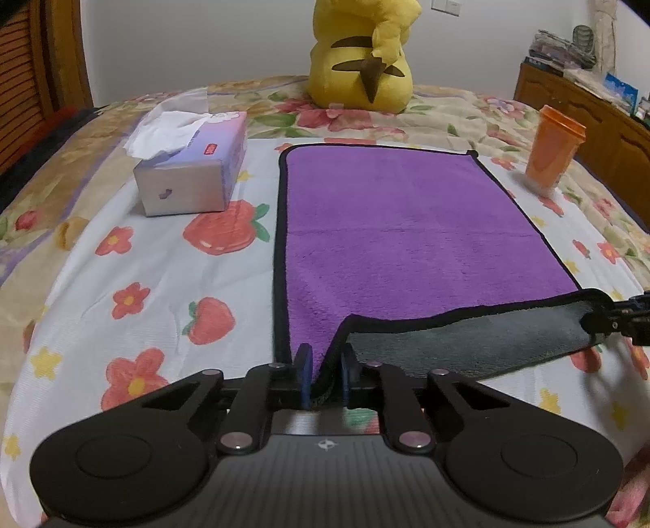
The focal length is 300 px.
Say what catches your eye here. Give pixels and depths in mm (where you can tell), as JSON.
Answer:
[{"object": "tissue box", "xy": [191, 175], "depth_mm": 240}, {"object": "purple towel", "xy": [397, 228], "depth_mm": 267}, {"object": "bedsheet", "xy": [162, 284], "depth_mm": 207}, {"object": "wooden cabinet", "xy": [588, 110]}, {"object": "yellow plush toy", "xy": [361, 53], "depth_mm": 480}, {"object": "orange cup", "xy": [552, 150], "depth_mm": 320}]

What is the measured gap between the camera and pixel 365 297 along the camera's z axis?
211 millimetres

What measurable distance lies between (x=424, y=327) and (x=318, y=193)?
0.175 m

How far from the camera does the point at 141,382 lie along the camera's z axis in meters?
0.153

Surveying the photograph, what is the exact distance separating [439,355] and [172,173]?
0.261m

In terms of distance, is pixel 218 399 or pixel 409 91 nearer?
pixel 218 399

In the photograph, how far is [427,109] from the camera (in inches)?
25.58

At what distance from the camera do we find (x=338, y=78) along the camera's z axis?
20.13 inches

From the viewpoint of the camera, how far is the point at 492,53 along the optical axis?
1206mm

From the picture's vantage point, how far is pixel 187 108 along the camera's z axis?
0.937 feet

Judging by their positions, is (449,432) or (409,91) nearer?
(449,432)

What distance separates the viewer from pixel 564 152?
30.8 centimetres

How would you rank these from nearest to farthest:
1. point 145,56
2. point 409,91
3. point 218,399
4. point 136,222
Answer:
point 218,399, point 136,222, point 409,91, point 145,56

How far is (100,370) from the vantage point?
0.500ft

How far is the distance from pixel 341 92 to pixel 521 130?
0.581 m

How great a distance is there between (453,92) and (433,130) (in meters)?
0.431

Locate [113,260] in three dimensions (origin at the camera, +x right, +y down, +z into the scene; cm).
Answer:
(-18.9, -1.8, 21.7)

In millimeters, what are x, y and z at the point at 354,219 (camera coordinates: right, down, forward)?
(23, -56, 270)
